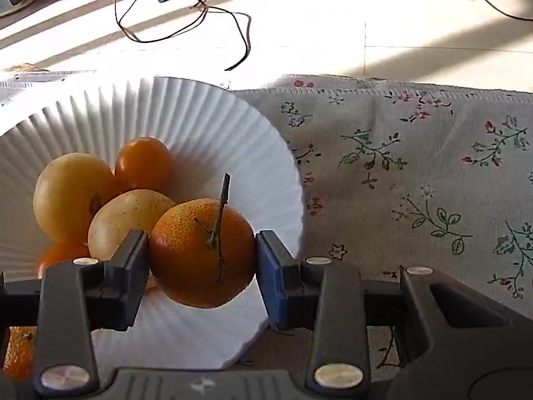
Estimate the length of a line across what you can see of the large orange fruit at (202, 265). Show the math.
Real size ≈ 3.3 cm
Opposite edges: (202, 199), (202, 307)
Size in pixels = 307 − 199 = 108 px
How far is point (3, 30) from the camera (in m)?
1.265
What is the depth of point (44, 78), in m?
0.385
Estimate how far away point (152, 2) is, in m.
1.126
